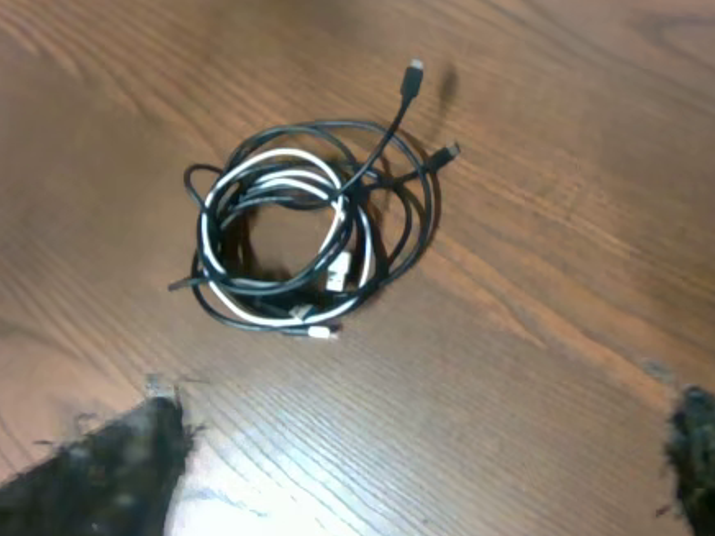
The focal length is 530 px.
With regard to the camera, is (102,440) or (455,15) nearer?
(102,440)

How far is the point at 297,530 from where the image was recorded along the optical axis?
1.141 feet

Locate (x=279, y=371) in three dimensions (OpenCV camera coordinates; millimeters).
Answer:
(-53, 71, 377)

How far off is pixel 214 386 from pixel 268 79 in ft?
0.798

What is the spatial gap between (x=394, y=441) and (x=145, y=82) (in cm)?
36.2

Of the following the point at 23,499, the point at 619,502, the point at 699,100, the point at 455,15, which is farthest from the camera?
the point at 455,15

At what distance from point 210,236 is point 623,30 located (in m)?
0.334

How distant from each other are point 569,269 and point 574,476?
0.421ft

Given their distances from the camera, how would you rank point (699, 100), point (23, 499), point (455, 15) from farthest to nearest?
point (455, 15), point (699, 100), point (23, 499)

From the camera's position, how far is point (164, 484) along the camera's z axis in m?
0.104

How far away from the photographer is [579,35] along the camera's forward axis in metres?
0.376

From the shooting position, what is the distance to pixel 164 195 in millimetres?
437

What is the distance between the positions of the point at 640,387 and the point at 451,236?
6.07 inches

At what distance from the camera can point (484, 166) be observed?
37.2 centimetres

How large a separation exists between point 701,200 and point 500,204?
0.131 m

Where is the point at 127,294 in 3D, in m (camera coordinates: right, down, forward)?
(-0.173, 0.019, 0.424)

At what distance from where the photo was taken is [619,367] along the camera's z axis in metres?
0.317

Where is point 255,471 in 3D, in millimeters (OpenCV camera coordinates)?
(-67, 135, 365)

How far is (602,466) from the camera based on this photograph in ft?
1.007

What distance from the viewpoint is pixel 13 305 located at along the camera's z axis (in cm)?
44.9

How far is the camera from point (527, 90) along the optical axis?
14.84 inches

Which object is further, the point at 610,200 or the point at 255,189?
the point at 255,189

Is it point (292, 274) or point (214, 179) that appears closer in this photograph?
point (292, 274)
